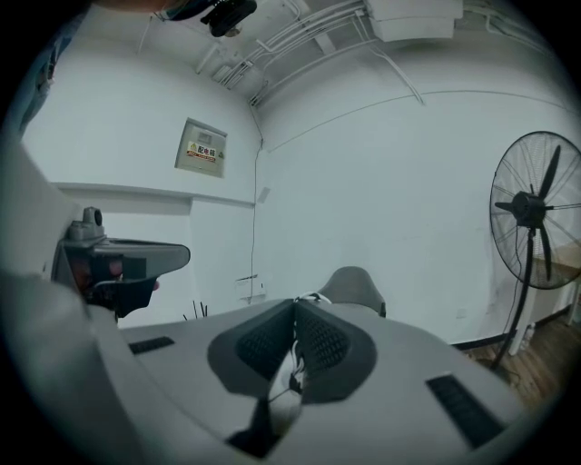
What's the camera depth reading for the chair in feet? 2.9 ft
What is the distance between the point at (x=226, y=211) and the point at (x=249, y=299), measured point to point in feet? 3.0 ft
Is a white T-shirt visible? no
I'm wondering how far the point at (x=231, y=225) is from the point at (x=269, y=217). Report lengths in feet. 1.3 ft
